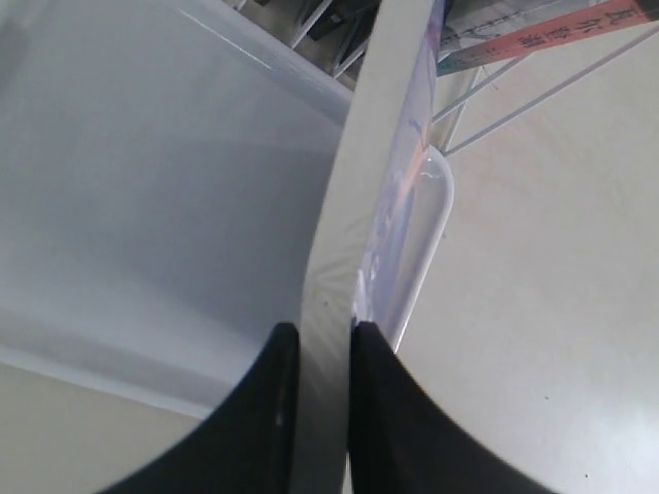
larger camera distance point (23, 451) or point (327, 369): Point (23, 451).
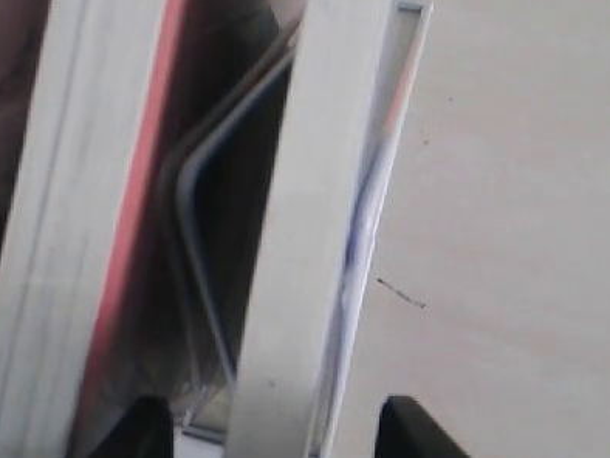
larger camera distance point (548, 121) or point (157, 172): Point (548, 121).
